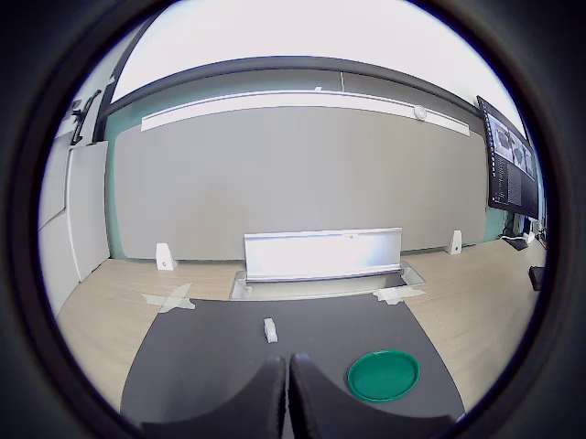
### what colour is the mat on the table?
the mat is dark grey, nearly black.

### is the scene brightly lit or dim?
brightly lit

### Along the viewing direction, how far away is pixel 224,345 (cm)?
28.3cm

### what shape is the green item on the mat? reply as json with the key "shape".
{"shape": "round"}

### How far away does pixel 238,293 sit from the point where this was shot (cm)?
42.8cm

